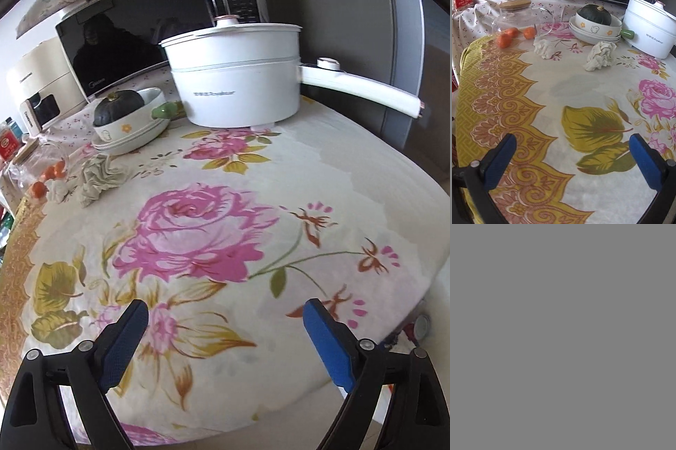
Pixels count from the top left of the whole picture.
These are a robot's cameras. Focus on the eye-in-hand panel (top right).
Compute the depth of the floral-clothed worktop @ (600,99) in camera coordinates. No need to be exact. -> 243 mm
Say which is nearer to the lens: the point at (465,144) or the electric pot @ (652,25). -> the point at (465,144)
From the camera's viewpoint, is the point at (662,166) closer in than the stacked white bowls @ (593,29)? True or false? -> true
